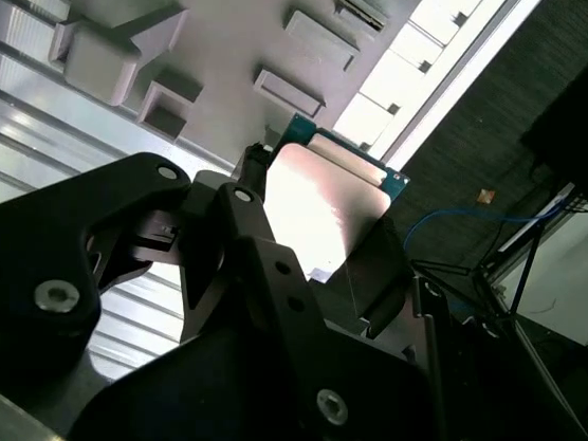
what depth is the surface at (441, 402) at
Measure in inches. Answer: It's 3.1 in away.
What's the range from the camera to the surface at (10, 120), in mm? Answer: Estimated at 348 mm.
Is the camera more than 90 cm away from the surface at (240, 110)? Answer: No
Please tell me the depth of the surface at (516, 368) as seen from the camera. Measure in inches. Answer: 4.1 in.
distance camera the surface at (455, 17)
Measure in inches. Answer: The surface at (455, 17) sits about 12.4 in away.
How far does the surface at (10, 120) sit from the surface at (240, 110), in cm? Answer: The distance is about 19.9 cm.
